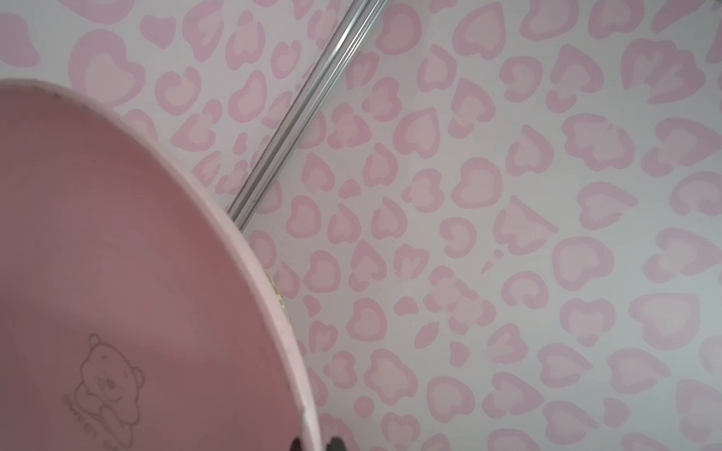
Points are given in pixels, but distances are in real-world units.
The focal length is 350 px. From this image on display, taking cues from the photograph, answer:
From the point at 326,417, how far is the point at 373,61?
1.881 ft

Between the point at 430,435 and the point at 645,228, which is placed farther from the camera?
the point at 430,435

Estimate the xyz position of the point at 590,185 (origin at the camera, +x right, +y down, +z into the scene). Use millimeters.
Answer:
(305, -46, 527)

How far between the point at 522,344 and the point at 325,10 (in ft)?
1.77

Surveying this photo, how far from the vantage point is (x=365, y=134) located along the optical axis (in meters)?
0.60

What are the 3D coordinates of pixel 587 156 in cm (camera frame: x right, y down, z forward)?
(30.1, -8.3, 53.0)

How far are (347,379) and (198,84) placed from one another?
0.48m

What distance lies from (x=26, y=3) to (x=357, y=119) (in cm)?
42.6

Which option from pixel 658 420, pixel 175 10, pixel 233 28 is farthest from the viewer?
pixel 658 420

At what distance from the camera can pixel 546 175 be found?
0.54 m

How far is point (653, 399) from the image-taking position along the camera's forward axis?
1.633ft

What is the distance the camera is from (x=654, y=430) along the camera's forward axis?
0.49 meters

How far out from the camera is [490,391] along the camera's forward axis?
0.54 meters

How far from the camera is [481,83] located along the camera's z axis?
56.0 centimetres

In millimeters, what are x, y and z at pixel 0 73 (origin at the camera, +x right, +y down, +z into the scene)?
(-290, -115, 255)

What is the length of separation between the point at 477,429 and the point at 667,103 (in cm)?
48.3

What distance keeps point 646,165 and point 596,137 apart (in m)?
0.07

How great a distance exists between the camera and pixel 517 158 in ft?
1.80

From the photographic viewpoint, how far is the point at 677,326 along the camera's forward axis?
498 mm

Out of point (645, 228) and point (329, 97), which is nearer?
point (645, 228)

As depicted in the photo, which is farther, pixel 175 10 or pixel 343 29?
pixel 343 29

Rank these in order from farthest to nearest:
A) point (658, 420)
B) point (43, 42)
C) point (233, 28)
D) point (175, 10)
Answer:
point (658, 420), point (233, 28), point (175, 10), point (43, 42)

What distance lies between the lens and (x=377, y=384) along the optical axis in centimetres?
58.1
